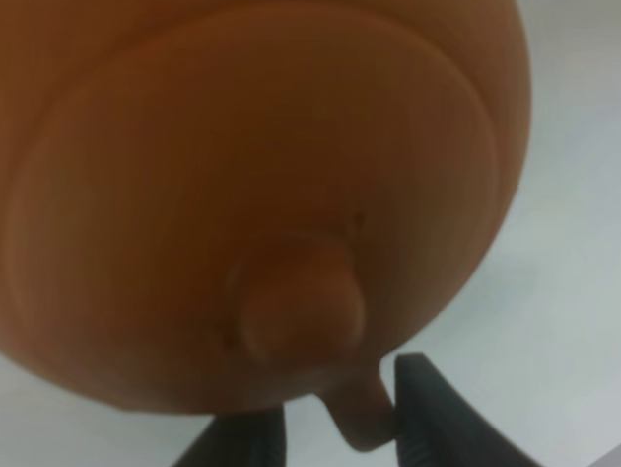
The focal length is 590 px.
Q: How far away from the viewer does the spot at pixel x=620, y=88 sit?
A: 0.159 meters
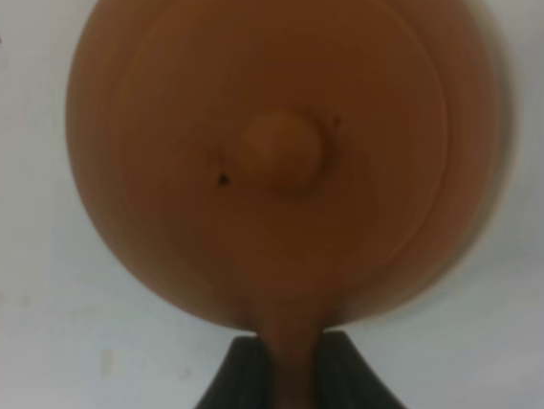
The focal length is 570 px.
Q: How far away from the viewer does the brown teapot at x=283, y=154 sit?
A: 0.144 meters
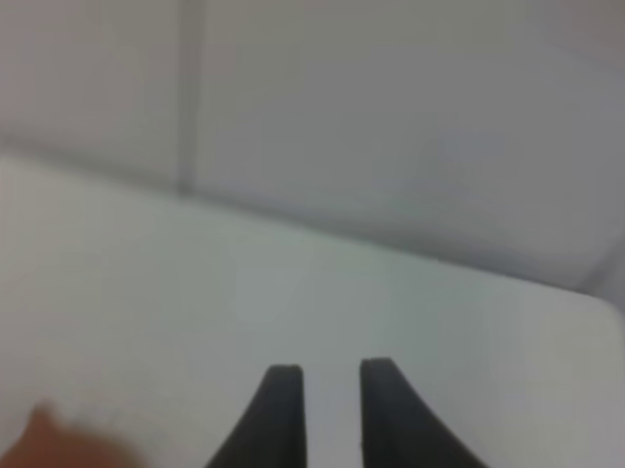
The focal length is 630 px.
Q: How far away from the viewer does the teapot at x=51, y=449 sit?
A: 0.435 meters
